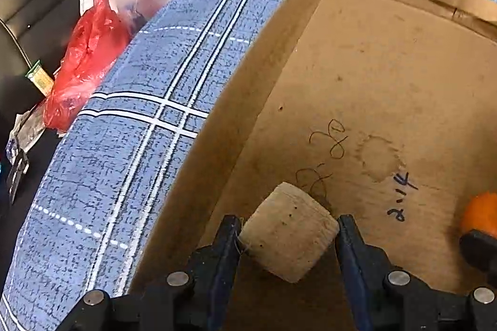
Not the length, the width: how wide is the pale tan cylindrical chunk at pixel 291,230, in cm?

About 3.0 cm across.

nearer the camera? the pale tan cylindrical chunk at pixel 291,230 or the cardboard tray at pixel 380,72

Pretty sure it's the pale tan cylindrical chunk.

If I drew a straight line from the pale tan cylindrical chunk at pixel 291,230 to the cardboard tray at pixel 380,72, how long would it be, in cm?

Around 13.5 cm, point to point.

